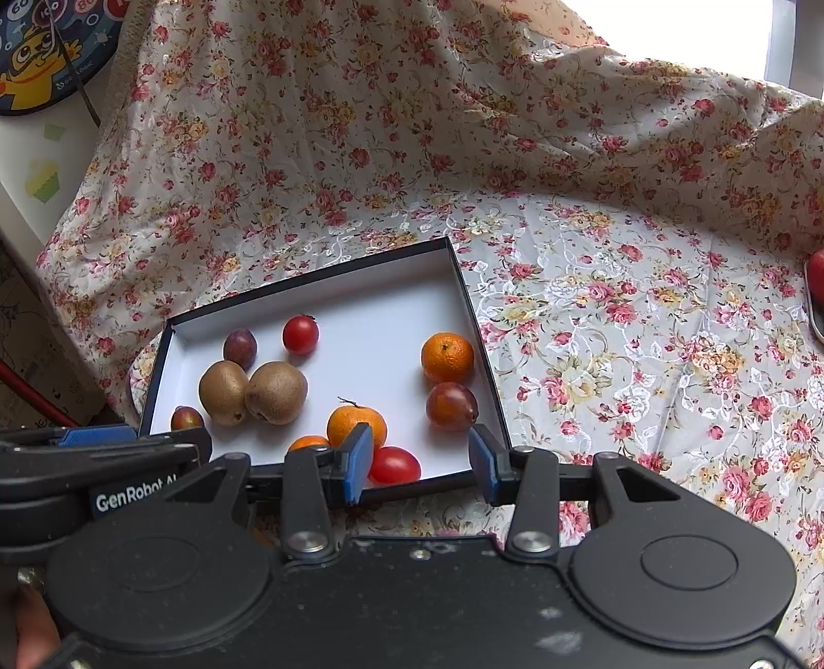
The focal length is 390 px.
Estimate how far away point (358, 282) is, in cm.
36.8
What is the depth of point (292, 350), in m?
0.332
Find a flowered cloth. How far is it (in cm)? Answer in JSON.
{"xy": [617, 319], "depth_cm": 31.1}
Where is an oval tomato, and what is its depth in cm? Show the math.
Pixel: (394, 464)
Opposite edges: (395, 446), (395, 485)
Apparent size = 485 - 446 = 39 px
Physical size ~ 2.6 cm
Distance from the camera = focal length * physical size / apparent size = 390 * 2.6 / 39 = 26.0 cm
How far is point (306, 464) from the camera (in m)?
0.085
